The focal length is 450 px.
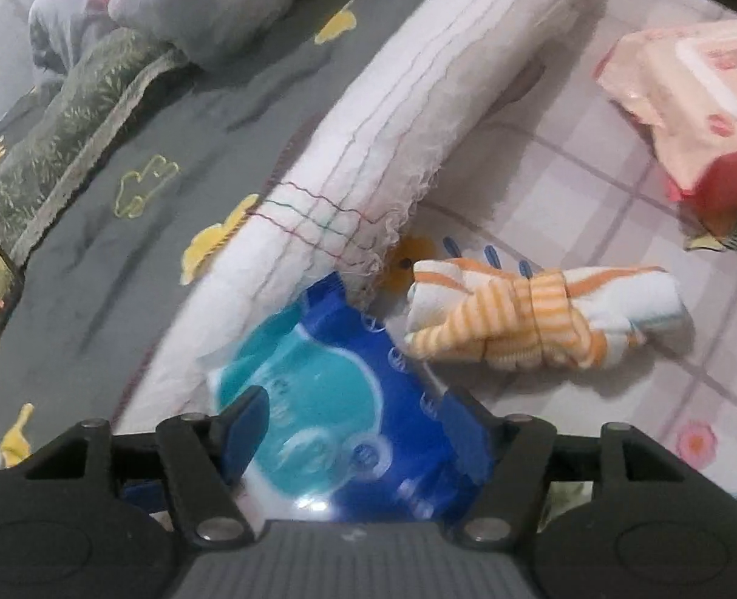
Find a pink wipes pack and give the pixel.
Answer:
[730,107]

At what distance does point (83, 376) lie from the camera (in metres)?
0.287

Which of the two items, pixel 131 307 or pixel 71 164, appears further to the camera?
pixel 71 164

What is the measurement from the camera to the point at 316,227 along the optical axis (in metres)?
0.231

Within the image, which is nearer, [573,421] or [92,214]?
[573,421]

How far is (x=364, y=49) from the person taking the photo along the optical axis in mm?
327

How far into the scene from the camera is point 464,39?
24.9 centimetres

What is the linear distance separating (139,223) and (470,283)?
11.66 inches

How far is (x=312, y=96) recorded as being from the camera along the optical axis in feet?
1.077

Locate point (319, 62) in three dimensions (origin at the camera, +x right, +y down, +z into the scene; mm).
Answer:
(-41, -205, 350)

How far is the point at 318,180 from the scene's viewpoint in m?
0.241

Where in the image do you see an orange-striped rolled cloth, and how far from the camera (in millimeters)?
(536,314), 188 millimeters

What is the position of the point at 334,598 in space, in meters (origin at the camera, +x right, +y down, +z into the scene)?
(-0.004, 0.036, 0.045)

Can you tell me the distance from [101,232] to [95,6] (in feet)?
1.833

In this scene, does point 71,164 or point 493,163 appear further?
point 71,164

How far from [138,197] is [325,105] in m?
0.202

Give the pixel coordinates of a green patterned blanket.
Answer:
(56,120)

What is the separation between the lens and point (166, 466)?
7.0cm

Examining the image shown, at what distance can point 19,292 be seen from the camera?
379 mm

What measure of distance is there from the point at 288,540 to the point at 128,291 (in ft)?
1.012
